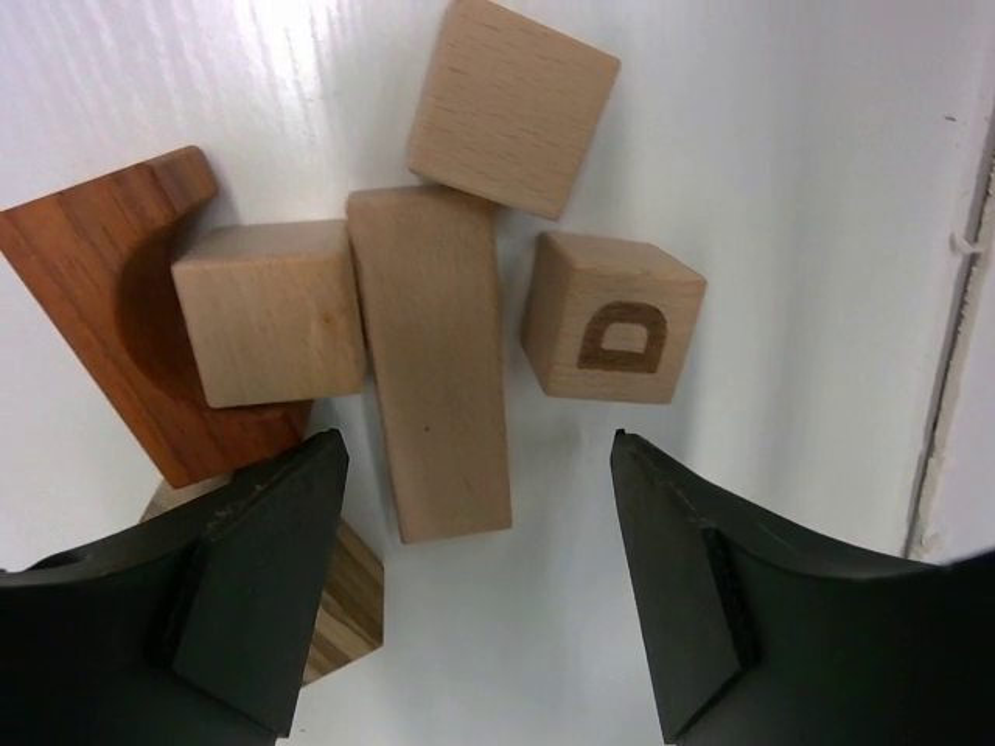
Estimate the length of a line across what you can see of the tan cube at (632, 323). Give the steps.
True size: about 3.8 cm
Opposite edges: (526, 309), (693, 332)
Size in pixels = sqrt((693 - 526)^2 + (332 - 309)^2) = 169 px
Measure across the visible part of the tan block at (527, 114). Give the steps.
True size: about 3.0 cm
Opposite edges: (426, 78), (592, 137)
Size in pixels = sqrt((592 - 426)^2 + (137 - 78)^2) = 176 px
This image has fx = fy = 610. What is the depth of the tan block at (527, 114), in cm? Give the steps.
Depth = focal length * true size / size in pixels = 610 * 3.0 / 176 = 10.4 cm
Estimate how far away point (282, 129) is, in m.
0.126
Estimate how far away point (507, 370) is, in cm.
15.8
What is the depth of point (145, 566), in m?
0.071
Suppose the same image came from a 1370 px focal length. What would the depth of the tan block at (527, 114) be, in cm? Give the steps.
Depth = focal length * true size / size in pixels = 1370 * 3.0 / 176 = 23.4 cm
